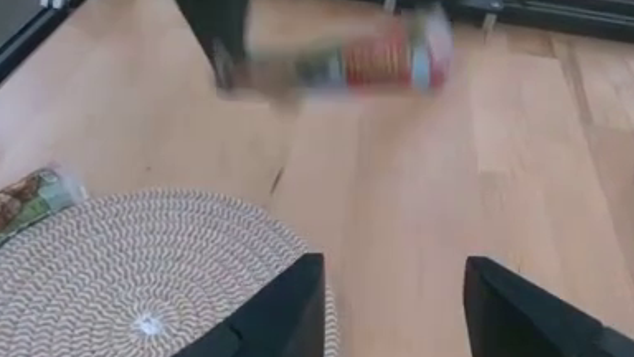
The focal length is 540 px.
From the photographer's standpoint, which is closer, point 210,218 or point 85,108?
point 210,218

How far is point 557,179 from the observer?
15.59 inches

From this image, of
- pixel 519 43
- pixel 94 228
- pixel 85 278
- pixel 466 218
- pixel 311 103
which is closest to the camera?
pixel 85 278

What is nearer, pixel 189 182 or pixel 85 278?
pixel 85 278

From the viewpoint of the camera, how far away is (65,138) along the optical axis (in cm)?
39.3

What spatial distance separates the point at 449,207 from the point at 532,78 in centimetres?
20.6

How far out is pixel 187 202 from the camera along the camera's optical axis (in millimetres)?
344

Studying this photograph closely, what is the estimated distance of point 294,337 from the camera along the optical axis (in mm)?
71

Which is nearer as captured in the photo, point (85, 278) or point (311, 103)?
point (85, 278)

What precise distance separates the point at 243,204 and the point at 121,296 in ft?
0.30

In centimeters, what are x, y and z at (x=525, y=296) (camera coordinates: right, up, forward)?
(3.3, -1.9, 8.3)

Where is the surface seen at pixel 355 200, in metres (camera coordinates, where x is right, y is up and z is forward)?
(0.027, -0.015, 0.366)

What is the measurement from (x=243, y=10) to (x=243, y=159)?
136mm

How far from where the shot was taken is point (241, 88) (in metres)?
0.28

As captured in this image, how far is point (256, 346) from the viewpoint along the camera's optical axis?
0.07 meters

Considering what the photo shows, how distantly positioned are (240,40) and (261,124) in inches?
5.91

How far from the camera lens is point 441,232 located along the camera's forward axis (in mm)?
349

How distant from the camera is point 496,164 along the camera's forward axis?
0.40 meters

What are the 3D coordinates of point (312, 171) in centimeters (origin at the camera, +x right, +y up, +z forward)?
(-0.2, 0.5, 38.4)

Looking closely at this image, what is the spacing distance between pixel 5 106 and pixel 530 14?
498 millimetres

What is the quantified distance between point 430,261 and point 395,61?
0.13 metres

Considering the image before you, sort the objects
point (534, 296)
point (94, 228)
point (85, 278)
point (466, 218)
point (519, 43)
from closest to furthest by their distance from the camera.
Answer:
point (534, 296) → point (85, 278) → point (94, 228) → point (466, 218) → point (519, 43)

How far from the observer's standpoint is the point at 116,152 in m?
0.39
